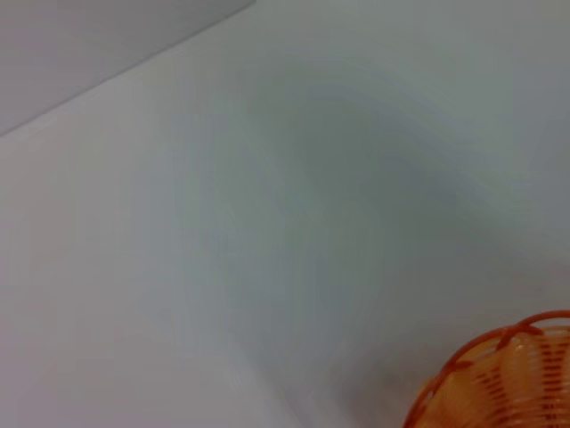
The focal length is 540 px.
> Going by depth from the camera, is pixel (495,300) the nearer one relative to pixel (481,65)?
yes
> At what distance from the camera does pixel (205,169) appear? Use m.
0.280 m
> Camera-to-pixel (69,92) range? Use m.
0.288 m
